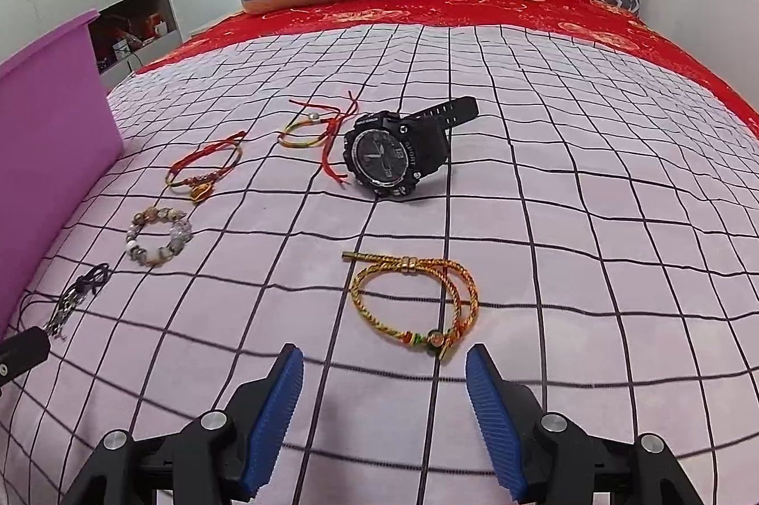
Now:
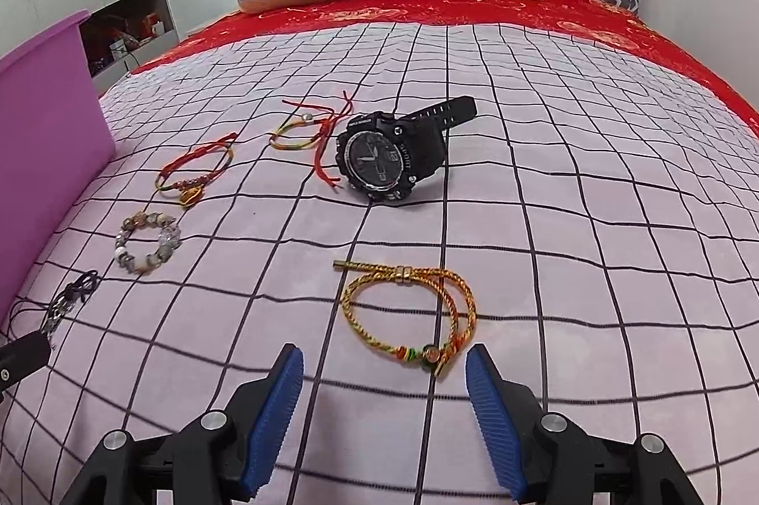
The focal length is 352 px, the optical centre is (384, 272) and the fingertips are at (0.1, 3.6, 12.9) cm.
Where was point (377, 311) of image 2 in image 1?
[384, 298]
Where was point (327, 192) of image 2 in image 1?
[334, 188]
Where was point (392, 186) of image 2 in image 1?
[397, 182]
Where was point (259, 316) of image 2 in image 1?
[271, 305]
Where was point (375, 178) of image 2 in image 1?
[381, 175]
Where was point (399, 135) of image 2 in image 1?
[404, 133]
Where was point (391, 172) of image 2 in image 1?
[397, 169]
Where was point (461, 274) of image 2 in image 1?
[464, 264]
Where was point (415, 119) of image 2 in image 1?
[419, 118]
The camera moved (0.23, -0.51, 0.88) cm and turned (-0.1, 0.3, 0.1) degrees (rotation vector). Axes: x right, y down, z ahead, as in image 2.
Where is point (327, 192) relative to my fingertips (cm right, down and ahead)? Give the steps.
In image 1: (334, 188)
Lens distortion: small
Corrected for the turn = (334, 188) rotated by (0.1, -0.3, -0.1) degrees = (332, 187)
Shift in x = 332 − 327 = 5 px, too small to triangulate
Depth ≈ 22.1 cm
Right of the camera = (x − centre x) × depth ÷ focal length = (327 − 384) × 22.1 ÷ 352 = -3.6 cm
Down from the camera = (y − centre y) × depth ÷ focal length = (192 − 272) × 22.1 ÷ 352 = -5.0 cm
From the fingertips = (right, down, depth) − fingertips = (-3.6, -5.0, 22.1) − (0.1, 3.6, 12.9) = (-3.7, -8.6, 9.2) cm
If I closed now, would that point be between the fingertips? no
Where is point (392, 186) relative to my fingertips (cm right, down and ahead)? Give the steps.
In image 1: (397, 182)
Lens distortion: small
Corrected for the turn = (397, 182) rotated by (0.1, -0.3, -0.1) degrees = (395, 181)
Shift in y = 181 − 186 = -5 px, too small to triangulate
Depth ≈ 20.3 cm
Right of the camera = (x − centre x) × depth ÷ focal length = (392 − 384) × 20.3 ÷ 352 = 0.5 cm
Down from the camera = (y − centre y) × depth ÷ focal length = (186 − 272) × 20.3 ÷ 352 = -5.0 cm
From the fingertips = (right, down, depth) − fingertips = (0.5, -5.0, 20.3) − (0.1, 3.6, 12.9) = (0.4, -8.6, 7.4) cm
If I closed now, would that point be between the fingertips? no
